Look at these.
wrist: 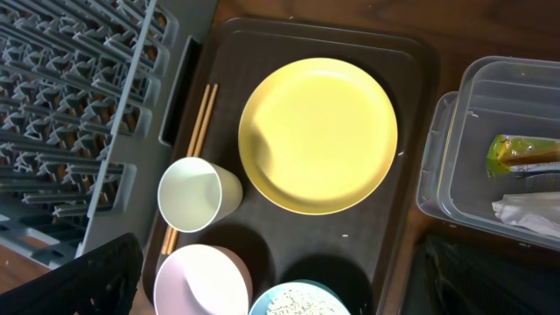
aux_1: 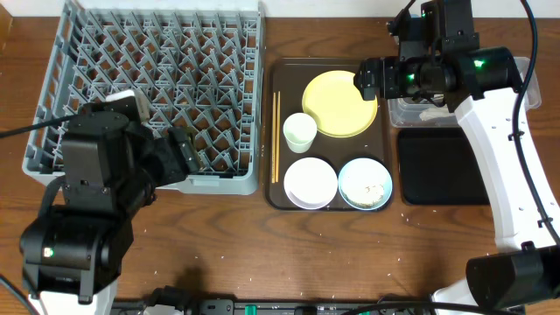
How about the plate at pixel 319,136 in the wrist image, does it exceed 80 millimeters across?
Yes.
